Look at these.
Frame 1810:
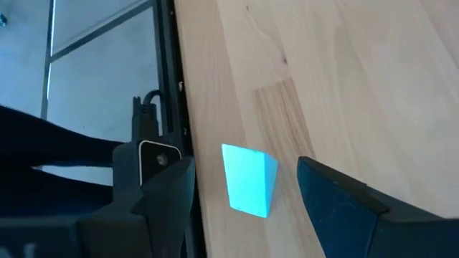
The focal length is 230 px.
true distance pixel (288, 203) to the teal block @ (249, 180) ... 3.5 centimetres.
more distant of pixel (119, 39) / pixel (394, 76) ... Pixel (119, 39).
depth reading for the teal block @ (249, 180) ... 15.5 centimetres.
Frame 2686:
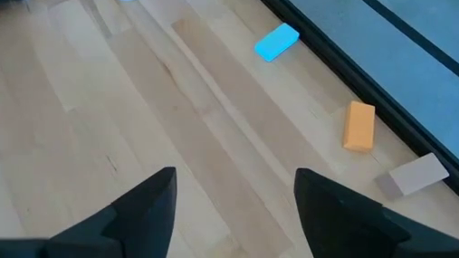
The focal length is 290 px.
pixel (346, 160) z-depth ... 36.6 centimetres.
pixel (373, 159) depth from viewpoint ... 36.9 centimetres.
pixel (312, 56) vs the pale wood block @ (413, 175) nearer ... The pale wood block @ (413, 175).
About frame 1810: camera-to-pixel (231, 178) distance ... 16.1 centimetres.
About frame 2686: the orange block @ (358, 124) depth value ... 37.5 centimetres.
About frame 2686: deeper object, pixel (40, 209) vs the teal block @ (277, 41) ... The teal block @ (277, 41).
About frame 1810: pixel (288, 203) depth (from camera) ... 16.4 centimetres.
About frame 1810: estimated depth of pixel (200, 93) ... 21.9 centimetres.
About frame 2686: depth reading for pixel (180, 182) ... 33.7 centimetres.
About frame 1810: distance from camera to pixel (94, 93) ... 147.5 centimetres.
